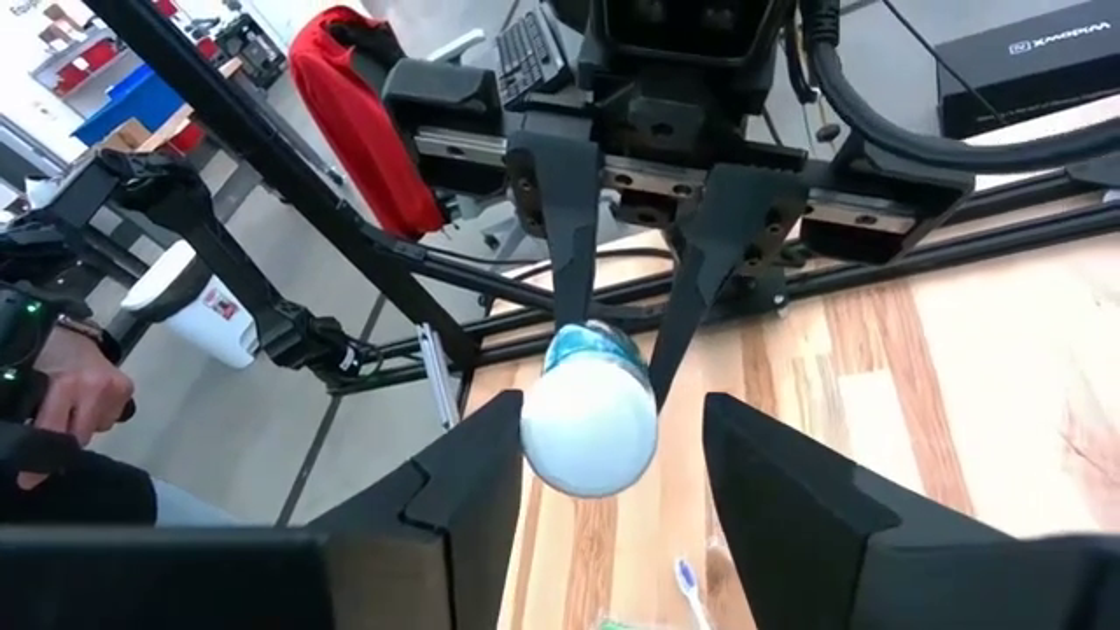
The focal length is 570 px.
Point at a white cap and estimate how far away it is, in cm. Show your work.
Position in the image: (590, 426)
Edges: (589, 359), (589, 497)
Apparent size = 497 - 359 = 138 px
True size ~ 2.2 cm
Depth = focal length * true size / apparent size = 570 * 2.2 / 138 = 9.1 cm
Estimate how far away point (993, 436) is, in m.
0.445
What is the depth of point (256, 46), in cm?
417.1
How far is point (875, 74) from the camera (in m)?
2.089
